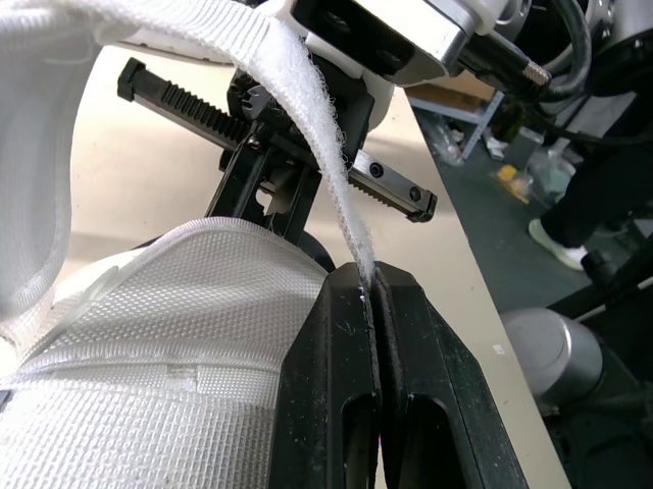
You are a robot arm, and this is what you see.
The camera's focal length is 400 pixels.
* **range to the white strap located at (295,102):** 7.4 centimeters
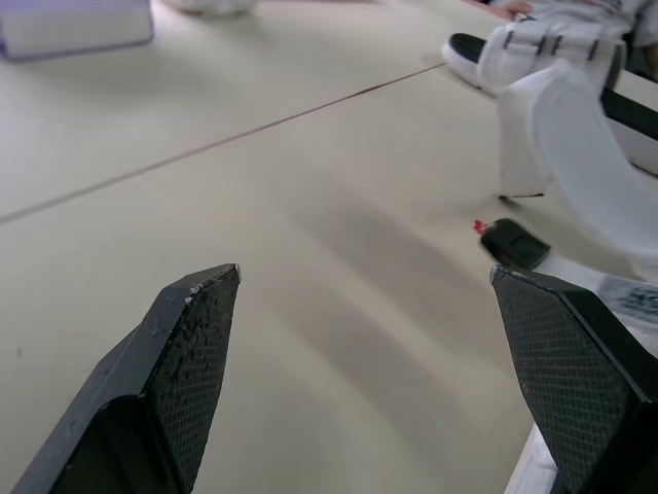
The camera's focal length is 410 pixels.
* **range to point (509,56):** 34.6 centimeters
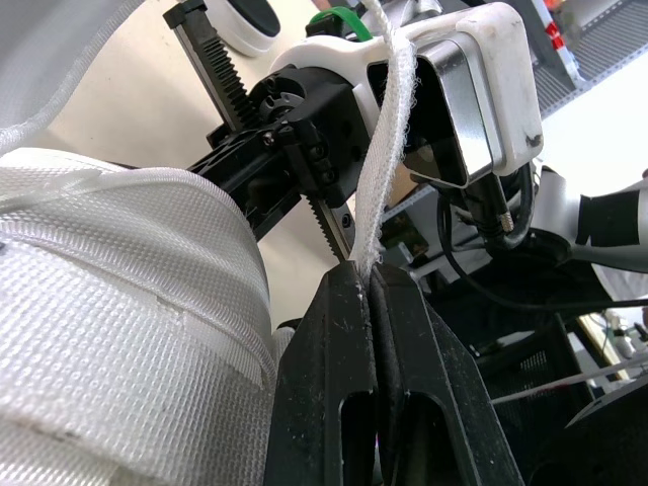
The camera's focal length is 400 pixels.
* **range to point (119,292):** 8.1 centimeters
